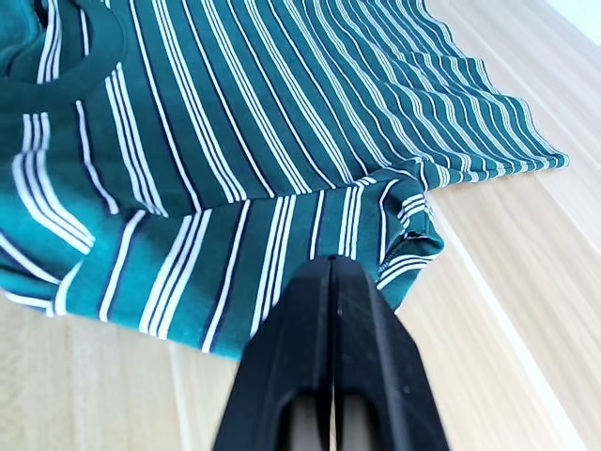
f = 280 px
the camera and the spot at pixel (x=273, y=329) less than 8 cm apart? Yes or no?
Yes.
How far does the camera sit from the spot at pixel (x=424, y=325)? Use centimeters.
16.0 cm.
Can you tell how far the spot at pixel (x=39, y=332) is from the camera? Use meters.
0.106 m.
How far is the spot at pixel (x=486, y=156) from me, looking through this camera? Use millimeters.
262 mm.
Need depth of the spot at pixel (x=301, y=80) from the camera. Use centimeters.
24.2 cm.
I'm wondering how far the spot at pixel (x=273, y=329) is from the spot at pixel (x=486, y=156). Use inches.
11.0 in.
